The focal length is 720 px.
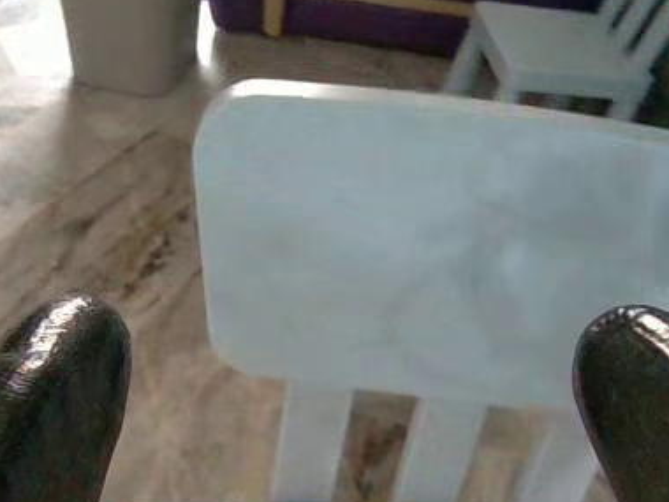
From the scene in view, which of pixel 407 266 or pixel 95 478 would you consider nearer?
pixel 95 478

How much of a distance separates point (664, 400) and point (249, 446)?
0.901 meters

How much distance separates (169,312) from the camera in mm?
1084

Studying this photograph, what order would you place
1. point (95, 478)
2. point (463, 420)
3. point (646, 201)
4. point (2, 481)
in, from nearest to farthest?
point (2, 481) < point (95, 478) < point (646, 201) < point (463, 420)

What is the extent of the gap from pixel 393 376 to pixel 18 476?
15.90 inches

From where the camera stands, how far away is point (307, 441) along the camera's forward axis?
19.43 inches

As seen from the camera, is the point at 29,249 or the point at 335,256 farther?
the point at 29,249

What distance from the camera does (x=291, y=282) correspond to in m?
0.425

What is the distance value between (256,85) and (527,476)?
0.337 m

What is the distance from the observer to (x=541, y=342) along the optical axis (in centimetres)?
44.7

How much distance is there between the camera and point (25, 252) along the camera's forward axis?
1.130 meters

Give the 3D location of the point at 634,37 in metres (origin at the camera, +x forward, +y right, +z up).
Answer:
(1.345, 0.543, 0.383)

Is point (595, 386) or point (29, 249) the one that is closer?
point (595, 386)

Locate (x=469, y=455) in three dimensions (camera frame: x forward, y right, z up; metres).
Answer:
(0.500, 0.094, -0.142)

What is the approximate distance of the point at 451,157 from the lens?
392mm

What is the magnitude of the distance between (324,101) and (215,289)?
5.09 inches

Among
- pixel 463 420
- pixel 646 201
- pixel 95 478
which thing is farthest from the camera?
pixel 463 420

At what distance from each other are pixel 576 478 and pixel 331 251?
25.4 cm

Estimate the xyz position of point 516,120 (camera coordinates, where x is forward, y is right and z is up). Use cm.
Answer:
(38.6, 9.6, 6.8)

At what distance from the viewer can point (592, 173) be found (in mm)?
396

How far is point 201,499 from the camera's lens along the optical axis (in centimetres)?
87.7

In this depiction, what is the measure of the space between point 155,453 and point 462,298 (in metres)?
0.616

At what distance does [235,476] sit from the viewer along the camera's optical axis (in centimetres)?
90.6
